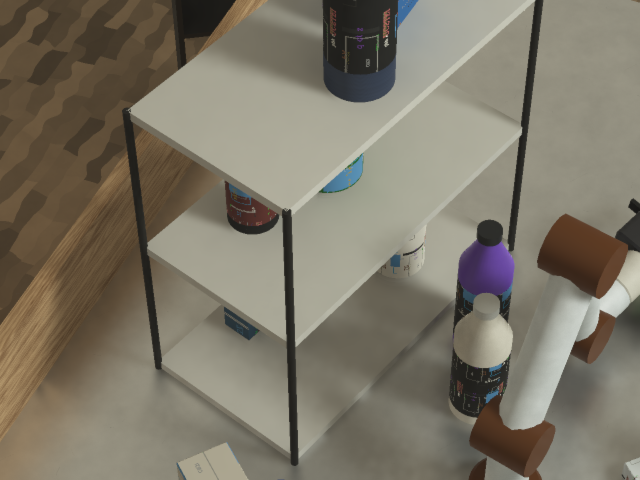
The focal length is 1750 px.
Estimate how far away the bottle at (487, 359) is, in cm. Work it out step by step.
Real span ≈ 6.6 cm
Edges: (452, 356), (509, 361)
Apparent span = √((509 - 452)² + (361 - 356)²) = 57 px
Depth = focal length × real span / apparent span = 1750 × 6.6 / 57 = 202.6 cm
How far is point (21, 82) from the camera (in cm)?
364.4
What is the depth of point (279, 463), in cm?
205.5
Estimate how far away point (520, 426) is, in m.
1.888
